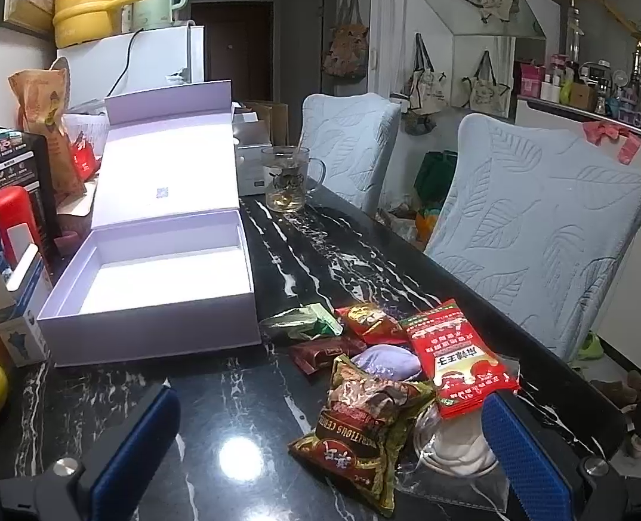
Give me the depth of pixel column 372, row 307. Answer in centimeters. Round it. 34cm
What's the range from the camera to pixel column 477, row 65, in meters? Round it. 2.18m
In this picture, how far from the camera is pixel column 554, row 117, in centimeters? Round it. 136cm
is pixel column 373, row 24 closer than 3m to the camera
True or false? true
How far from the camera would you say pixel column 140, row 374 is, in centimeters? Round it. 29cm
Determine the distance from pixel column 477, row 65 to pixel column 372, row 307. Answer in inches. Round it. 101in
